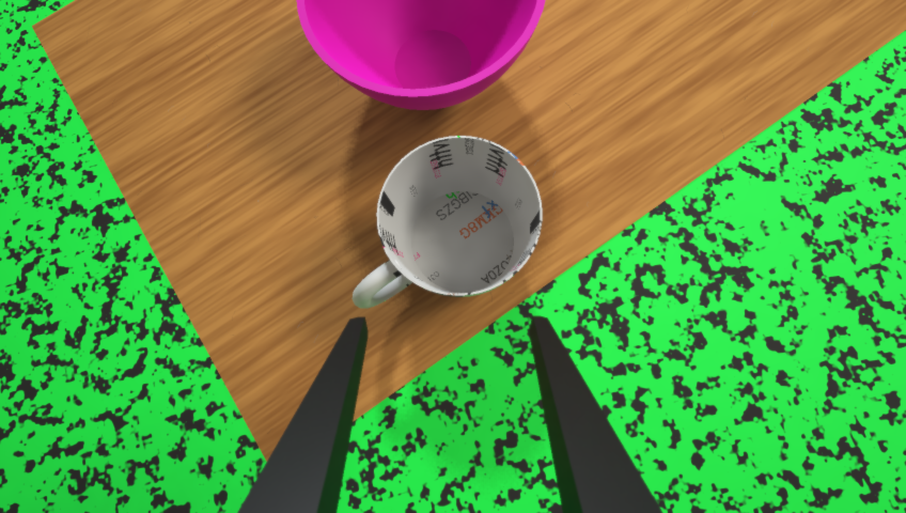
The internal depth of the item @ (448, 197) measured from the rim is 2.5 in.
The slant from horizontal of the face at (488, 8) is 56°.
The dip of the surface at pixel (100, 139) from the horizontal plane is 1°.
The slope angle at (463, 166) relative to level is 84°.
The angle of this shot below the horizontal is 79°.
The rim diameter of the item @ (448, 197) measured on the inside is 3.1 in.
